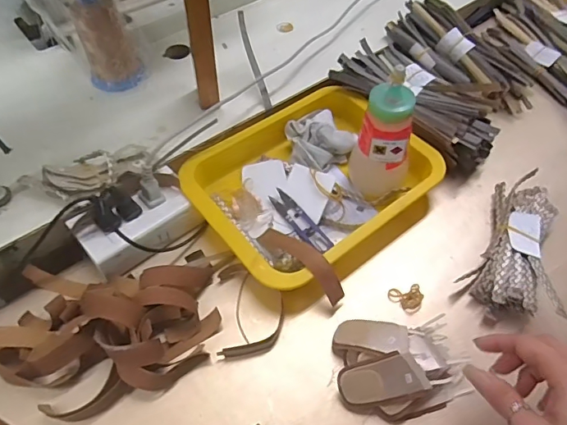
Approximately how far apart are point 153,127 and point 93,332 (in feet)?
0.827

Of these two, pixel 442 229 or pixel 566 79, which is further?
pixel 566 79

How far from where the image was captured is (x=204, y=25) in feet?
1.573

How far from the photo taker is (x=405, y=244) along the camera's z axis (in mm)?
496

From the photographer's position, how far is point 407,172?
52.5 centimetres

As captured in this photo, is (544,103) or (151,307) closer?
(151,307)

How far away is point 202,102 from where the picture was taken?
556mm

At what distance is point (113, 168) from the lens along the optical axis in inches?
19.16

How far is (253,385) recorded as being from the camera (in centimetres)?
41.2

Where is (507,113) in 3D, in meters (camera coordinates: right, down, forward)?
(0.302, -0.133, 0.605)

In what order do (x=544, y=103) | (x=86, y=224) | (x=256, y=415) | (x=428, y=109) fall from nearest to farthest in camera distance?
(x=256, y=415), (x=86, y=224), (x=428, y=109), (x=544, y=103)

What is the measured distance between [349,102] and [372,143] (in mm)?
130

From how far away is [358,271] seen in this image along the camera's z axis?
47.6cm

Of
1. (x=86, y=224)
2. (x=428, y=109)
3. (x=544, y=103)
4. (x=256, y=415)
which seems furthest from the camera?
(x=544, y=103)

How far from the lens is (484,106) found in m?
0.531

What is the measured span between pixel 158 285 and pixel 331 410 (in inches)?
7.58

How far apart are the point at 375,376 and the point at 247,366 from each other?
0.382ft

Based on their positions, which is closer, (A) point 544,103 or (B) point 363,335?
(B) point 363,335

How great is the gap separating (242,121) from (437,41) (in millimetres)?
303

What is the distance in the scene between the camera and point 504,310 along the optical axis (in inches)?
17.37

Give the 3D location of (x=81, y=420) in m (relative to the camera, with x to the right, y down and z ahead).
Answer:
(-0.169, 0.175, 0.395)

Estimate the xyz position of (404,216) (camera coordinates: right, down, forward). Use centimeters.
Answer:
(13.8, 0.4, 51.5)

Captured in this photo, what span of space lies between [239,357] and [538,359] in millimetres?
248
